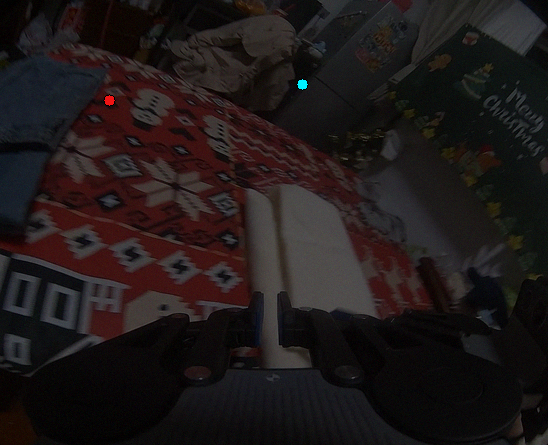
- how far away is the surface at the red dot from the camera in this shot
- Depth: 26.6 centimeters.
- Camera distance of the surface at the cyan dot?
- Roughly 143.0 centimeters from the viewpoint.
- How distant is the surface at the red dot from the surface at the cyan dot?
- Looks like 147.8 centimeters.
